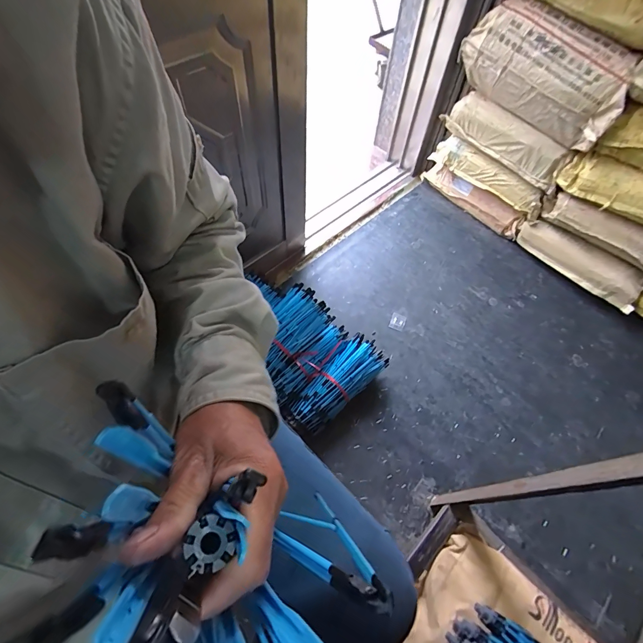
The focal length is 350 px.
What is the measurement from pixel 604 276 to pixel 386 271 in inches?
26.25

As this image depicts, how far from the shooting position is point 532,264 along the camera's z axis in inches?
48.44

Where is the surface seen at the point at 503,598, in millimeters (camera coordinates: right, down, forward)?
(335, 510, 649)

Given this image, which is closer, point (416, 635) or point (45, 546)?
point (45, 546)

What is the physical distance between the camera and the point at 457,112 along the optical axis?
116.3 centimetres

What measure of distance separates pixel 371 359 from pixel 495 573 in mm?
511

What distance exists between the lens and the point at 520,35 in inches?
38.81

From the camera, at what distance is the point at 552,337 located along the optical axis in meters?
1.102

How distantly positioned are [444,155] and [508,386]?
0.819 meters

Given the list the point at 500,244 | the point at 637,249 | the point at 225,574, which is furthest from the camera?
the point at 500,244

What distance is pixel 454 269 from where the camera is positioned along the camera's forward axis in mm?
1230

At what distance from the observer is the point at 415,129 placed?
135.3cm

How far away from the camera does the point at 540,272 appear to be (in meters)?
1.203

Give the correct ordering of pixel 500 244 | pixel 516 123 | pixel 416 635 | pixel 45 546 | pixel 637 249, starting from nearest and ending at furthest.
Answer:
1. pixel 45 546
2. pixel 416 635
3. pixel 637 249
4. pixel 516 123
5. pixel 500 244

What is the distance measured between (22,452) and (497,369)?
1.103m

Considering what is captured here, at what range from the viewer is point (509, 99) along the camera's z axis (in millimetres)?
1083

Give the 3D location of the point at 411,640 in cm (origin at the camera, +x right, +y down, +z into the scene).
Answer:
(16.1, 56.9, 62.9)

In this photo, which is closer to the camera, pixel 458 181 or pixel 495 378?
pixel 495 378

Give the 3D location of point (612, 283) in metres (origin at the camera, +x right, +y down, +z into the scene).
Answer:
(0.899, -0.119, 1.089)

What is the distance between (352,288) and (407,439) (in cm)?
51.2

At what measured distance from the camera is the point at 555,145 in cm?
104.9

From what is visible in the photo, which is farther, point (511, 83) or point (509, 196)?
point (509, 196)

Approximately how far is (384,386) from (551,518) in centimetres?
49.9
